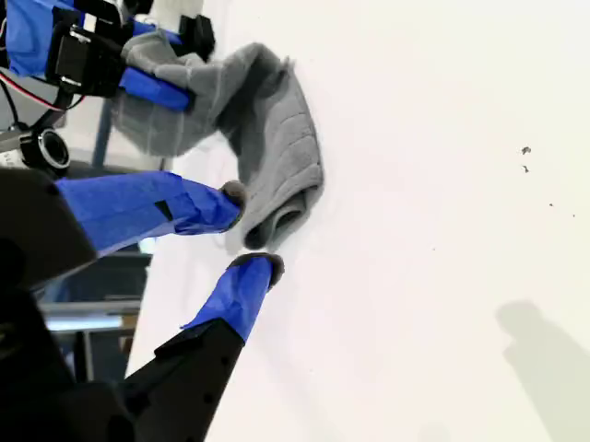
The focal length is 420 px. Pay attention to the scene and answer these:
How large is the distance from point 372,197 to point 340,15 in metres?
0.166

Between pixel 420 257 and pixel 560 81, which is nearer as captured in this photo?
pixel 560 81

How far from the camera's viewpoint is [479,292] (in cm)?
20.9

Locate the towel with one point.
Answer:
[271, 157]

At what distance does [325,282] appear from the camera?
0.322 metres

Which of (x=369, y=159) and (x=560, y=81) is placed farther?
(x=369, y=159)

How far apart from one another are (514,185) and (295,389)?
23.5 centimetres

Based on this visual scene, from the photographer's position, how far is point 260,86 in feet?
1.419

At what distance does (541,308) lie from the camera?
0.599ft

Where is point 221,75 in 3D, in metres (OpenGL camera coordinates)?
(-0.076, 0.144, -0.413)

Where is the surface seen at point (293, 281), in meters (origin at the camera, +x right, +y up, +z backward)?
(-0.004, -0.053, -0.363)

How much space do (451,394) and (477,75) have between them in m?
0.168

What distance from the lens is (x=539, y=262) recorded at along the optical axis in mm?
185

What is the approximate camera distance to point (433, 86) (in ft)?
0.814

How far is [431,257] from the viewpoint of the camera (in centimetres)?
23.6

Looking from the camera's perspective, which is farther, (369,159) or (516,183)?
(369,159)

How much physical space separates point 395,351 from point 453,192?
101 mm

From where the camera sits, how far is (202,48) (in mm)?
678
